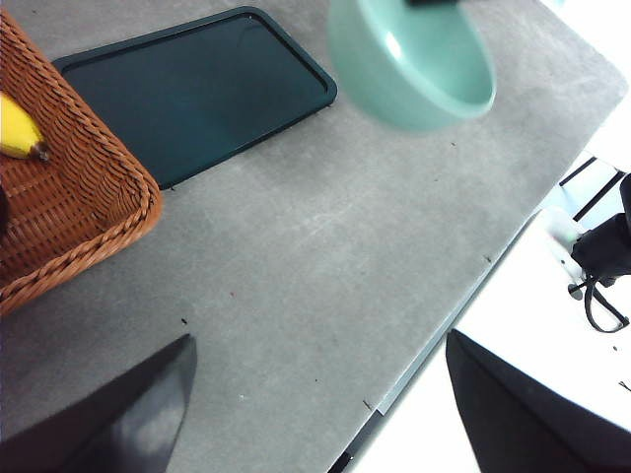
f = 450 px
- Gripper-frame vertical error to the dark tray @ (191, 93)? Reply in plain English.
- Around 1.9 inches up, I think.
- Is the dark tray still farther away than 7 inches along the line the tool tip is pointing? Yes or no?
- Yes
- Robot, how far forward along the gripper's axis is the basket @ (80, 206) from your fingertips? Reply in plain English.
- 9.1 inches.
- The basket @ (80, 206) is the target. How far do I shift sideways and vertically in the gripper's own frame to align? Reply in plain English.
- The in-plane displacement from the gripper axis to the basket @ (80, 206) amounts to 7.5 inches to the left and 1.2 inches down.
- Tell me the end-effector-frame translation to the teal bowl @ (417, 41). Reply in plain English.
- The gripper should go 3.1 inches to the right, 3.7 inches up and 12.3 inches forward.
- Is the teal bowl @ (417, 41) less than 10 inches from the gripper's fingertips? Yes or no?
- No
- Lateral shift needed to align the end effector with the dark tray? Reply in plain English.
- Close to 5.3 inches to the left.
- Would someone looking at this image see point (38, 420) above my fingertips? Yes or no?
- No.
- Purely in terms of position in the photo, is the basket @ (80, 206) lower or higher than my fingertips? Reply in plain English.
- In the photo, the basket @ (80, 206) appears higher than the fingertips.
